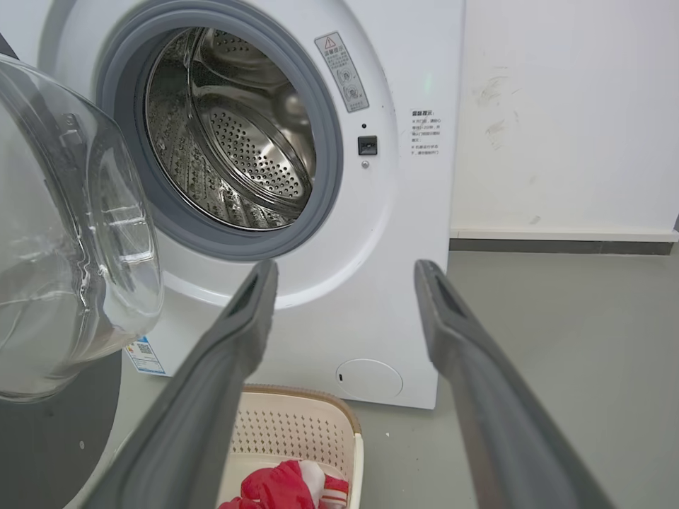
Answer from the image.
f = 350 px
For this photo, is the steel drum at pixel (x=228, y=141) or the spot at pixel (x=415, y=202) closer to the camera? The spot at pixel (x=415, y=202).
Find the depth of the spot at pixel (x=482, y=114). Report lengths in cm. 87.8 cm.
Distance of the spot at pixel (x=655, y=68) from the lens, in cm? 75.6 cm.
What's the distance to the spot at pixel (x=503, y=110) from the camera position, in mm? 864 mm.
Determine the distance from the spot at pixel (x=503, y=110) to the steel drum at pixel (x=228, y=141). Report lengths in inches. 26.8 in.
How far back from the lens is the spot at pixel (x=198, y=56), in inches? 29.0 in.
